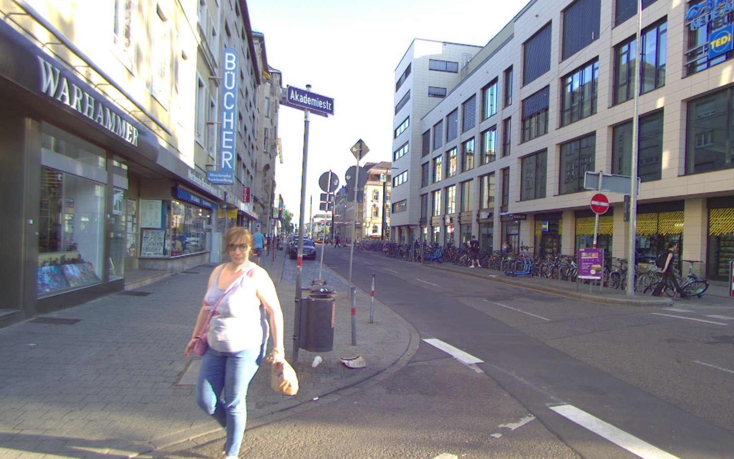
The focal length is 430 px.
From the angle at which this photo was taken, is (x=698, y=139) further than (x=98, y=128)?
Yes

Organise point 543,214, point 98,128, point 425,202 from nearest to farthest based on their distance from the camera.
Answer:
1. point 98,128
2. point 543,214
3. point 425,202

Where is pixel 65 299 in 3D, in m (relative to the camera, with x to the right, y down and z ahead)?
(-5.36, 1.19, 7.63)

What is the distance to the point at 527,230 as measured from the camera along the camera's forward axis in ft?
113

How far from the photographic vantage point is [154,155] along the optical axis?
418 inches

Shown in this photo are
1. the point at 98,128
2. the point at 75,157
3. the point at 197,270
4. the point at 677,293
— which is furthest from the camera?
the point at 197,270

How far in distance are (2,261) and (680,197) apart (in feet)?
83.6

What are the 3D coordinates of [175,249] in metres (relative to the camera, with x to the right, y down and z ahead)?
(-6.69, 0.66, 15.03)

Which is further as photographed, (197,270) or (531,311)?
(197,270)

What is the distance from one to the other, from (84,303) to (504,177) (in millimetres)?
37355

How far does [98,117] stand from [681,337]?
10.3 meters

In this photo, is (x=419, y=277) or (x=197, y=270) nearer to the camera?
(x=197, y=270)

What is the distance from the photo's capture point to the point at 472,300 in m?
10.8

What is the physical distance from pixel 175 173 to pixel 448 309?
897 centimetres

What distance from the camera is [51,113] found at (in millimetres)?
6517

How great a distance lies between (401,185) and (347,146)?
57.6 meters

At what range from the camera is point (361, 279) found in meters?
15.9

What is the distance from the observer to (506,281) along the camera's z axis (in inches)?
618

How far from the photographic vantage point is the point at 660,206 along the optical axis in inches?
887

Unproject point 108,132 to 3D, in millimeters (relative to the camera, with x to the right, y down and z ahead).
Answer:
(-4642, -1665, 7771)

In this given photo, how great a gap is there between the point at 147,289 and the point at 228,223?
60.0 ft

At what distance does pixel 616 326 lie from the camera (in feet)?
25.8

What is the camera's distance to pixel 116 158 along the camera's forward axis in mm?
10165
